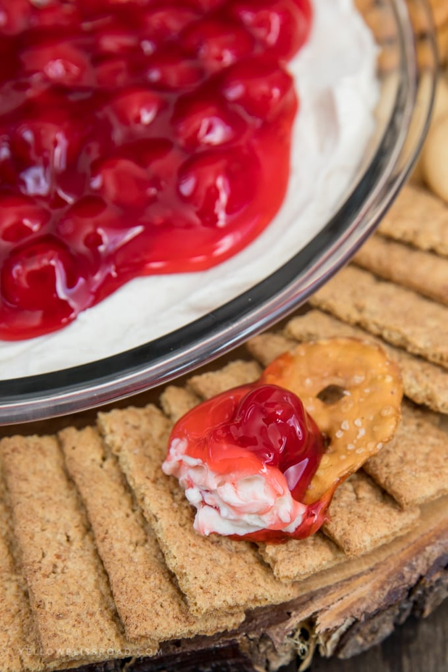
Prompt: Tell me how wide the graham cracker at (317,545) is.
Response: 3.7 centimeters

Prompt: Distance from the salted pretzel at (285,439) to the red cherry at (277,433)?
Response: 0.2 centimeters

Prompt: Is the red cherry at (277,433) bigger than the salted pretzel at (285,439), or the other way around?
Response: the salted pretzel

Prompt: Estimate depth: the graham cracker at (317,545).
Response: 26.5 centimeters

